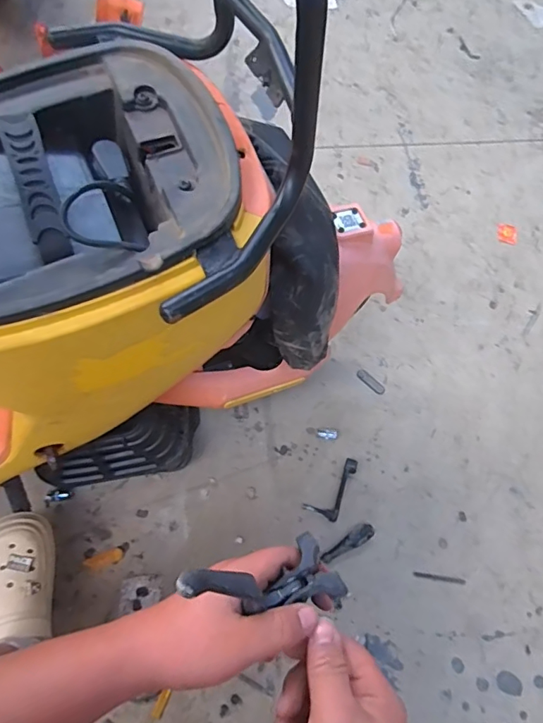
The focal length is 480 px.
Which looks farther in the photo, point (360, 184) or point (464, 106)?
point (464, 106)

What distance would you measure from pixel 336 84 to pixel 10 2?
1.137 metres

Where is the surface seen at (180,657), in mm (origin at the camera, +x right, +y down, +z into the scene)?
(-58, 187, 305)

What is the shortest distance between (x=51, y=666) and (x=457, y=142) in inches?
63.91

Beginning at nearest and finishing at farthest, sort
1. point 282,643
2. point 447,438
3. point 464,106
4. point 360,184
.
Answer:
point 282,643, point 447,438, point 360,184, point 464,106

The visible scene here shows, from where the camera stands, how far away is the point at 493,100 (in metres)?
1.589

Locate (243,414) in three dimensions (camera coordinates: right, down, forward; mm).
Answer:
(-57, 110, 994)

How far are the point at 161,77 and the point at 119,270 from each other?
0.694 feet

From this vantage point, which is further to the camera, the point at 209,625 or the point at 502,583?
the point at 502,583

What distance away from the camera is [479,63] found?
167.4 cm

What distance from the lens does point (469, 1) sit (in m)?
1.872

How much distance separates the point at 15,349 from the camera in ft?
1.306

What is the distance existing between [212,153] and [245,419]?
0.638m

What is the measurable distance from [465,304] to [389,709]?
102.9cm

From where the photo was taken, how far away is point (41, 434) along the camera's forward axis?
62.2 centimetres

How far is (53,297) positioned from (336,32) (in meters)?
1.715

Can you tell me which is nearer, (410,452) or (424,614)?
(424,614)

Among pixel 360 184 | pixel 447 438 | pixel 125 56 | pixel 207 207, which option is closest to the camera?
pixel 207 207

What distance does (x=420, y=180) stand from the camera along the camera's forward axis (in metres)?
1.376

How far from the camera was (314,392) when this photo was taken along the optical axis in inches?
40.99

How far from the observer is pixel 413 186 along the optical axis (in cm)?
136.1

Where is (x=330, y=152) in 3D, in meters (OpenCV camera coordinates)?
(0.167, -0.593, 1.368)

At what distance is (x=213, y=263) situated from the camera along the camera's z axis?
1.321 feet
